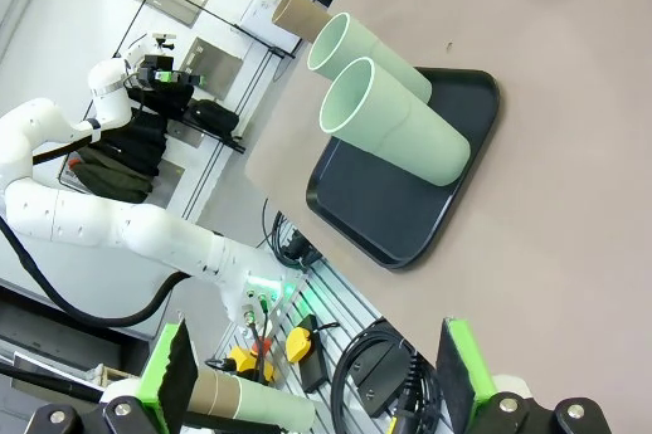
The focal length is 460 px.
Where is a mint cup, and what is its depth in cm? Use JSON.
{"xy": [368, 111], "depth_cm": 41.8}
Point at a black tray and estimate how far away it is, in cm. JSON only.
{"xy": [390, 211], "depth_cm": 57.8}
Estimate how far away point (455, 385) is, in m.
0.126
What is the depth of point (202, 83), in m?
4.150
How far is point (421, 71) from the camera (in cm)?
62.3
